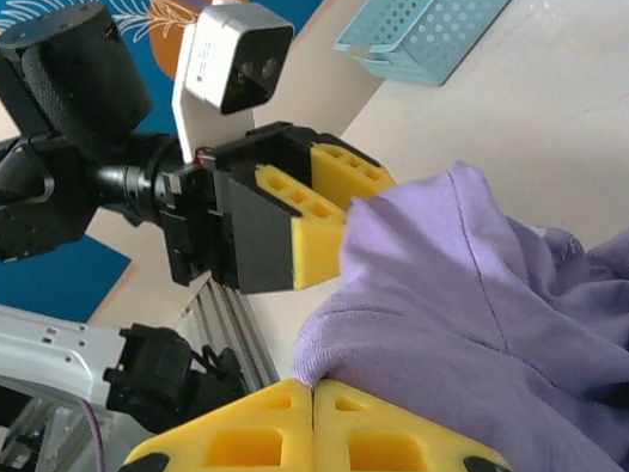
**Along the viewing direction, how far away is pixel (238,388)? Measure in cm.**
Around 53.1 centimeters

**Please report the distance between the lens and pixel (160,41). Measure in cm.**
Around 65.5 centimeters

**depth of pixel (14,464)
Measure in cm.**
Around 112.2 centimeters

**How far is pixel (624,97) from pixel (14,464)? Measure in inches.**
Around 54.9 inches

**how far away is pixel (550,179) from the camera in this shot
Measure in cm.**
Around 37.4 centimeters

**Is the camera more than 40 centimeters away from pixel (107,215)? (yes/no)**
Yes

